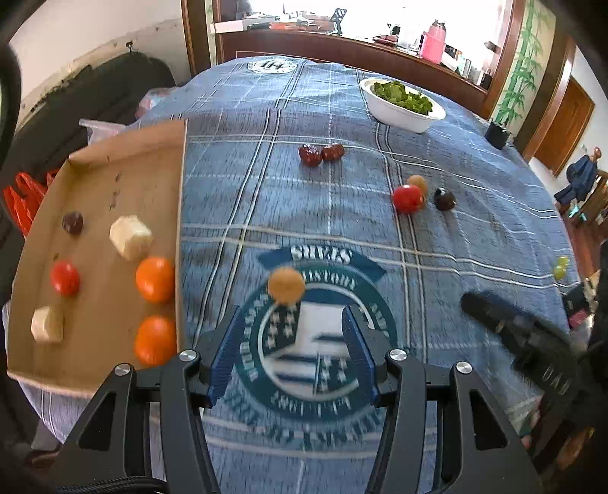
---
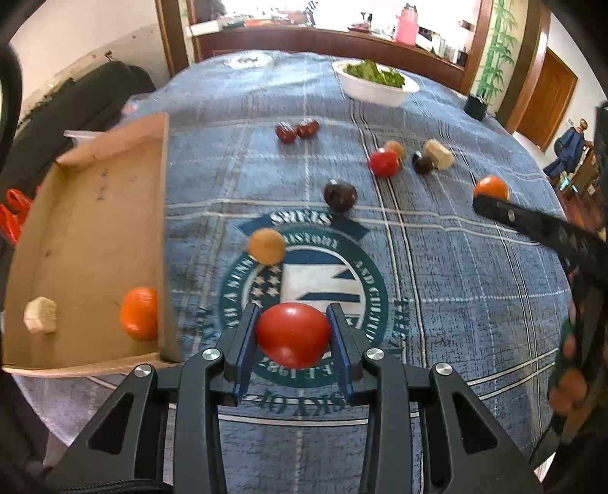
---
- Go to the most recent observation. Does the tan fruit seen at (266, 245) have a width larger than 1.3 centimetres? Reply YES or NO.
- YES.
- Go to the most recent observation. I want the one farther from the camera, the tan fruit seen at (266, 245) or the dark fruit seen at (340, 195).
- The dark fruit.
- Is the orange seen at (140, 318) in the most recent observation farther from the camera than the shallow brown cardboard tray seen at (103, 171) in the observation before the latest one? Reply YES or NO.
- NO.
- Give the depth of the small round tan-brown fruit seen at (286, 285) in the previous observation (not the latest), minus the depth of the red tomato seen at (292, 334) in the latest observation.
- 5.7 centimetres.
